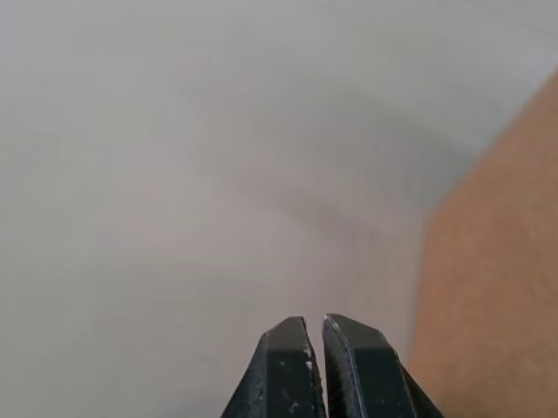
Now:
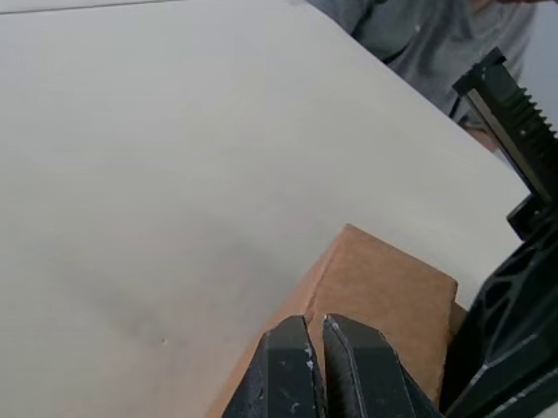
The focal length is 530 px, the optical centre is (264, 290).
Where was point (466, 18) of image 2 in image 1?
out of view
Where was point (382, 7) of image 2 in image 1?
out of view
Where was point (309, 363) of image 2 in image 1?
on the gripper
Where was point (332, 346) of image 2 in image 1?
on the gripper
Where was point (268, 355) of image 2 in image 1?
on the gripper
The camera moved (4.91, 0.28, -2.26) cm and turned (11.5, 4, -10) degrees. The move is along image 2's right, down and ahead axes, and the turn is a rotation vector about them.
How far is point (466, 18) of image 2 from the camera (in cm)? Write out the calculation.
In image 1: out of view, so can't triangulate
Estimated depth ≈ 90.9 cm
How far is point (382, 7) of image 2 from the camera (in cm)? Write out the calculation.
In image 1: out of view, so can't triangulate
Estimated depth ≈ 84.0 cm
